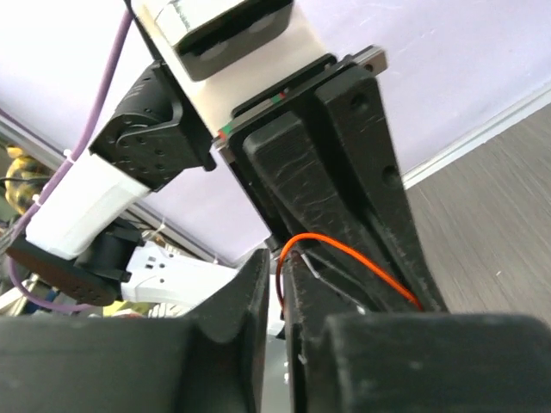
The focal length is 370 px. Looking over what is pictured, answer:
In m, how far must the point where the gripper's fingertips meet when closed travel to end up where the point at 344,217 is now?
0.03

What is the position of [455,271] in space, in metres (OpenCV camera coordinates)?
(0.244, 0.088, 0.498)

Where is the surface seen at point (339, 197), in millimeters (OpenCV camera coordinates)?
(26, -4, 148)

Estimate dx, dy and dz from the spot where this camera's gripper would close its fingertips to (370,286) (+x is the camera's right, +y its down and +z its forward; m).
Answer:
(0.040, 0.013, 0.004)

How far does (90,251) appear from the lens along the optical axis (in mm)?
408

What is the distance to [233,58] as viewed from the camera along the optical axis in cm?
14.3

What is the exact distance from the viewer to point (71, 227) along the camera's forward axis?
350 millimetres

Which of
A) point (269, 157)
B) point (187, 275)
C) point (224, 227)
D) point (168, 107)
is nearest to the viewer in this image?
point (269, 157)

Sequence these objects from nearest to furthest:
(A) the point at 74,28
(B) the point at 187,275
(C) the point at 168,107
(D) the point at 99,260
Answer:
(C) the point at 168,107, (D) the point at 99,260, (B) the point at 187,275, (A) the point at 74,28

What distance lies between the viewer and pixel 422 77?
61.4cm

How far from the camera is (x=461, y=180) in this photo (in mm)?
578

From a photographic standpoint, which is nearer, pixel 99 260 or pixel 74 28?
pixel 99 260

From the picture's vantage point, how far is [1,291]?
0.60 meters

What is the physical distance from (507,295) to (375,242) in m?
0.38

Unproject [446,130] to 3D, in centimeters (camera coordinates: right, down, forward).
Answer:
(31.7, -14.1, 68.3)

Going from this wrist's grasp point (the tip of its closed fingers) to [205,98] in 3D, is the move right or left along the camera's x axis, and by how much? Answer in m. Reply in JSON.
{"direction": "left", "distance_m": 0.028}

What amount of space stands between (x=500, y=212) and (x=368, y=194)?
0.45 meters

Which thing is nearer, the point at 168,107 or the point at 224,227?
the point at 168,107

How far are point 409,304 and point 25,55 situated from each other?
2.045 ft

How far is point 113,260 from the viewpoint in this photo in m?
0.42

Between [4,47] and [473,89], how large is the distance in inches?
28.85

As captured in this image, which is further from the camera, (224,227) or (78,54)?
(224,227)

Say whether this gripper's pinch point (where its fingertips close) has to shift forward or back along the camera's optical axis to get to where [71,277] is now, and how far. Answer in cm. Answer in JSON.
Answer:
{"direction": "forward", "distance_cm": 24.2}

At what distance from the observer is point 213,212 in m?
0.76

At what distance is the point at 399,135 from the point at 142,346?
2.308 feet

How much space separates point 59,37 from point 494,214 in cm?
65.5

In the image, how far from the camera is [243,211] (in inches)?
30.11
